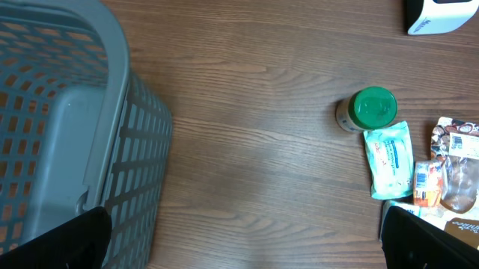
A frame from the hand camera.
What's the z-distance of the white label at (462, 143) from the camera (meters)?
0.406 meters
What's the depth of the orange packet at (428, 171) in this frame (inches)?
15.9 inches
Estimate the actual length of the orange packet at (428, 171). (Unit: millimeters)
76 millimeters
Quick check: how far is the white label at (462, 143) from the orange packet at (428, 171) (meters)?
0.077 meters
